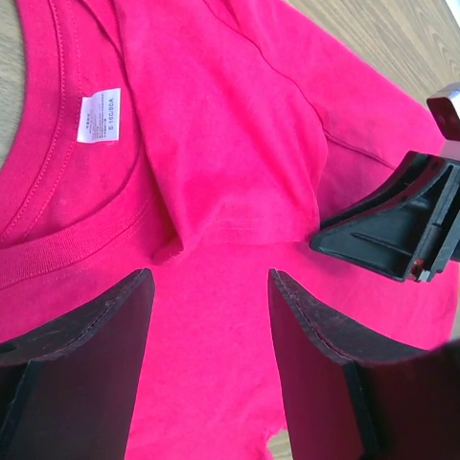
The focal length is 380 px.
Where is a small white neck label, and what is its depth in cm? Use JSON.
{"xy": [100, 114], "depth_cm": 18.7}
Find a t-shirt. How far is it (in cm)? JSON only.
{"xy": [236, 128], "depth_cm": 27.2}
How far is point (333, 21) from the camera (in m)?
0.349
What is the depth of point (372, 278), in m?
0.426
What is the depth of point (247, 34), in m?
0.270
